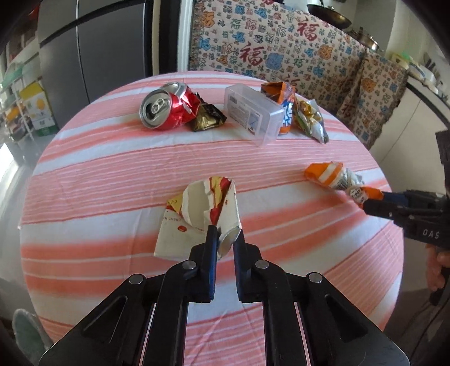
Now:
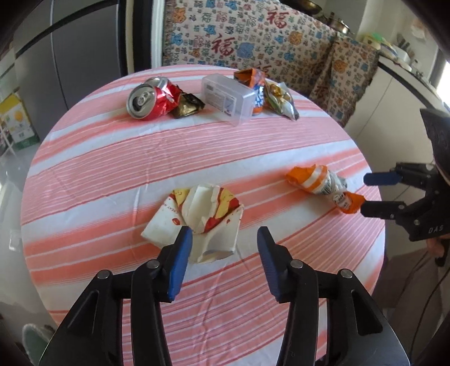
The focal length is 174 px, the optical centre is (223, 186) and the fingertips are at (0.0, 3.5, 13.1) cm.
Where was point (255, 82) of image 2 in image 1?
[284, 98]
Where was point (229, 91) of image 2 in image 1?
[254, 106]
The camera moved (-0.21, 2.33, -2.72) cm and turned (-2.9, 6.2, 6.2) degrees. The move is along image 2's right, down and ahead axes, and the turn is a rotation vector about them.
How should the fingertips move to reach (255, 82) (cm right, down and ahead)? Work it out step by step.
In image 1: (284, 98)
Lens distortion: too large to triangulate
Estimated depth ≈ 23.3 cm
Right of the camera ≈ 5.0 cm
Down from the camera ≈ -16.0 cm
From the fingertips = (right, down, depth) − fingertips = (5.0, -16.0, 23.3) − (0.0, 3.5, 13.1) = (5.0, -19.5, 10.2) cm
Would the fingertips close on that exact spot? no
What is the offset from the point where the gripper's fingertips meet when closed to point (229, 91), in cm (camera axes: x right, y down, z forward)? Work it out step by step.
In image 1: (254, 106)
Lens distortion: too large to triangulate
Estimated depth ≈ 22.3 cm
Right of the camera ≈ 0.8 cm
Down from the camera ≈ -13.6 cm
From the fingertips = (right, down, depth) − fingertips = (0.8, -13.6, 22.3) − (0.0, 3.5, 13.1) = (0.8, -17.1, 9.2) cm
Would the fingertips close on that exact spot? no
